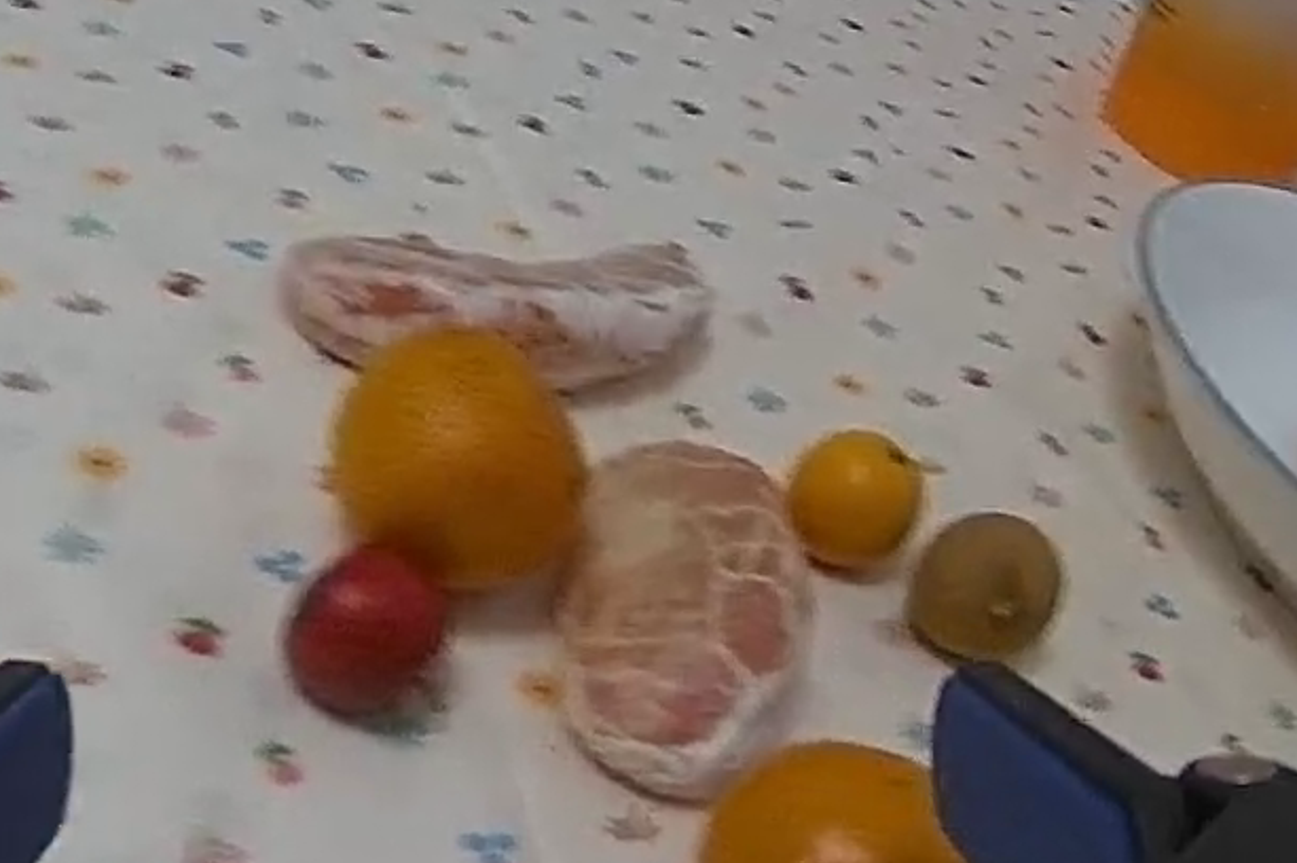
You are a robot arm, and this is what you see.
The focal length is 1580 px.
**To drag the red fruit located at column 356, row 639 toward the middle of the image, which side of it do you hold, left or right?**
right

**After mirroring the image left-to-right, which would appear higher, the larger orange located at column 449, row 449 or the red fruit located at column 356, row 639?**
the larger orange

